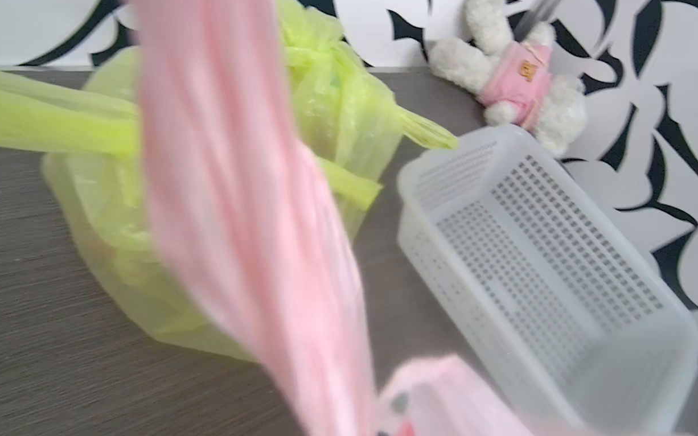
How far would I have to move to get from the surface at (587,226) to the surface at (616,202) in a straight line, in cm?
Estimated: 30.0 cm.
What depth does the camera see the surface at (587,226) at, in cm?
Estimated at 51.2 cm.
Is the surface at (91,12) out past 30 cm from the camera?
yes
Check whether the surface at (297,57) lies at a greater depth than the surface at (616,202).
no
